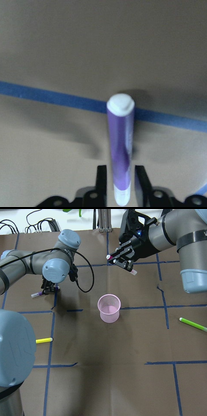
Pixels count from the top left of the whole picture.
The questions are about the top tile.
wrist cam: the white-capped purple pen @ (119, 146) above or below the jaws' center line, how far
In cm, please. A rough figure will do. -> 3 centimetres up.
